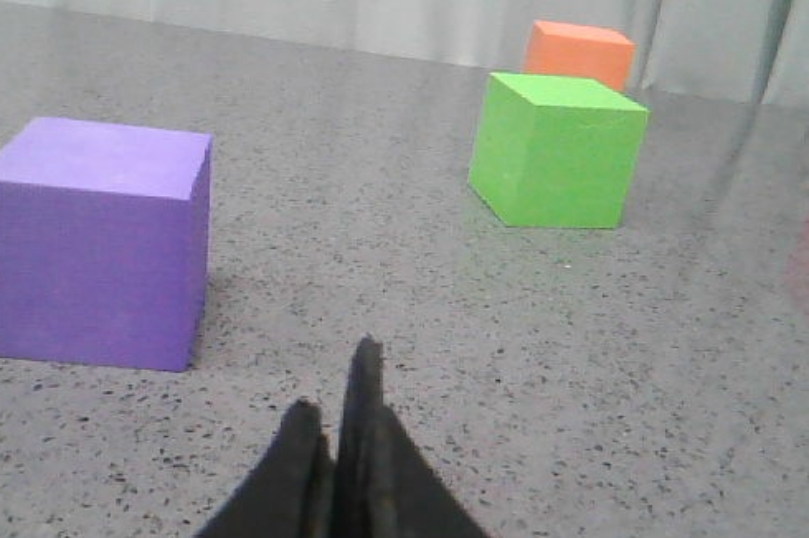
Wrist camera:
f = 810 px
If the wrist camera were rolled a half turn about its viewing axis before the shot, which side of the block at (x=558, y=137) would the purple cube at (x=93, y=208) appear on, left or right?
Right.
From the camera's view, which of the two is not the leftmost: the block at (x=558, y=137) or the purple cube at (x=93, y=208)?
The block.
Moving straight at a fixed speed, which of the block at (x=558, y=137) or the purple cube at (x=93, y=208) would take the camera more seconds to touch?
The block.
